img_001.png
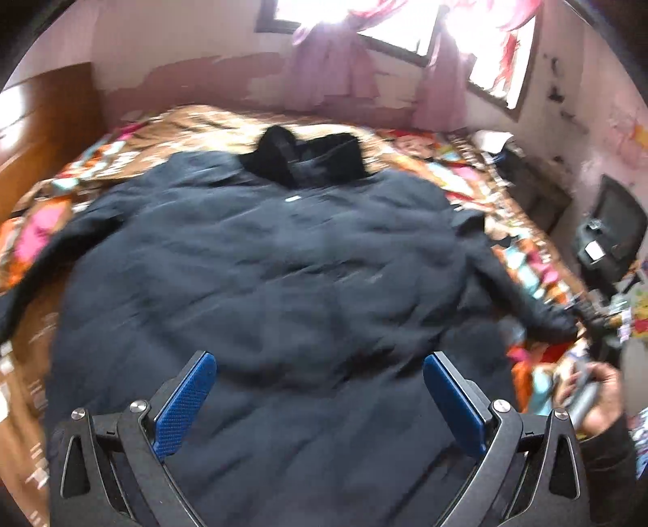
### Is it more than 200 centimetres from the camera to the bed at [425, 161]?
No

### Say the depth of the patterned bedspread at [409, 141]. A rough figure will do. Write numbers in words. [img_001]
One hundred centimetres

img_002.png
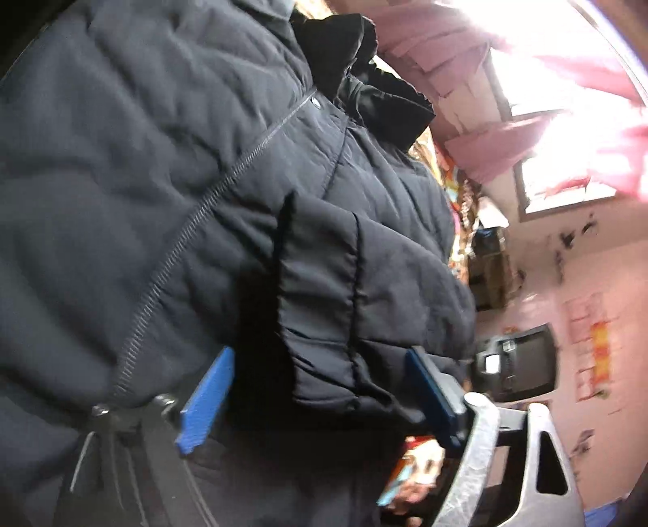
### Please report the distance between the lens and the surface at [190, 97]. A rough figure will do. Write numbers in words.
Eight centimetres

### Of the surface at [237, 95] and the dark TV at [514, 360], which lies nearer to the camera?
The surface at [237, 95]

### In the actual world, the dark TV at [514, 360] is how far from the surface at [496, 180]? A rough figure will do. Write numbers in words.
One hundred thirteen centimetres

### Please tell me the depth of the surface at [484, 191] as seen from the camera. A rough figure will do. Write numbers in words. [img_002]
One hundred twenty-seven centimetres

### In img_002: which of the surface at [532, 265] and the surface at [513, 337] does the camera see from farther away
The surface at [532, 265]

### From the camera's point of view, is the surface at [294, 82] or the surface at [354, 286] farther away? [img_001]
The surface at [294, 82]

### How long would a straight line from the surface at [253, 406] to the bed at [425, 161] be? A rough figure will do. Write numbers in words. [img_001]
One hundred ten centimetres

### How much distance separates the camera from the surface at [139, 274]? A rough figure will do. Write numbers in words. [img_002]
Seven centimetres

